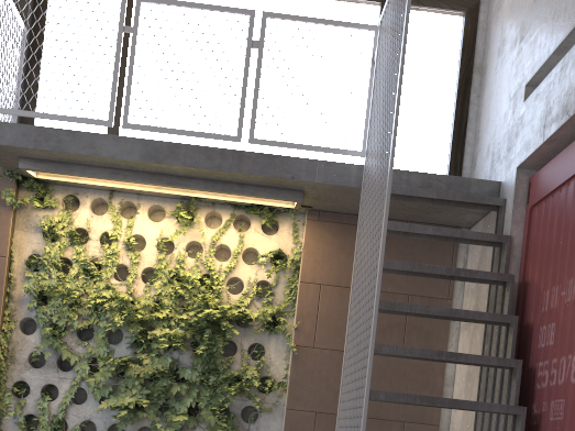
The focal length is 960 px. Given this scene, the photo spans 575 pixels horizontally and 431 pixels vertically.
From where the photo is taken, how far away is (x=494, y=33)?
807 cm

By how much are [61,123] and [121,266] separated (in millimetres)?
1226

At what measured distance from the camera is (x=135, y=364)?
758 centimetres

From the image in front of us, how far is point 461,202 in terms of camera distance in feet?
22.9

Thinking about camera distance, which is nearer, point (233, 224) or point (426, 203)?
point (426, 203)

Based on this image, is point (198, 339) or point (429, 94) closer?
point (198, 339)

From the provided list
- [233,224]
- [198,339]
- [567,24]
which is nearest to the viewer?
[567,24]

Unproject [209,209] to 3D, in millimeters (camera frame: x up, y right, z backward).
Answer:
(40, -627, -7916)

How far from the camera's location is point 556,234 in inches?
235

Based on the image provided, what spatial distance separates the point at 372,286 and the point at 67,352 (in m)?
3.05

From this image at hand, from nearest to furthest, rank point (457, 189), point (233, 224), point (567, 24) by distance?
point (567, 24)
point (457, 189)
point (233, 224)

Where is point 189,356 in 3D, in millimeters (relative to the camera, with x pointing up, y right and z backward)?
(-1114, -783, -7650)

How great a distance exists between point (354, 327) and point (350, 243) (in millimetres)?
1562

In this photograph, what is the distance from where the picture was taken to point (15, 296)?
7.68 m

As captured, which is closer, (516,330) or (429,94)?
(516,330)

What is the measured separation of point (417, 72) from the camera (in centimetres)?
828

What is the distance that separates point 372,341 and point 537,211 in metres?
1.80

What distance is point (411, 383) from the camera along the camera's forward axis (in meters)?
7.52

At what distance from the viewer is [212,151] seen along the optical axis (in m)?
6.99

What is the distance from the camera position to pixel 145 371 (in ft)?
24.5

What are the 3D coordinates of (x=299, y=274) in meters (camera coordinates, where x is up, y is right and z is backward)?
(-0.47, 0.10, -7.74)

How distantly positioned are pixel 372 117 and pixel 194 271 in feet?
6.35

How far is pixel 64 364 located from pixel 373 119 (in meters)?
3.17
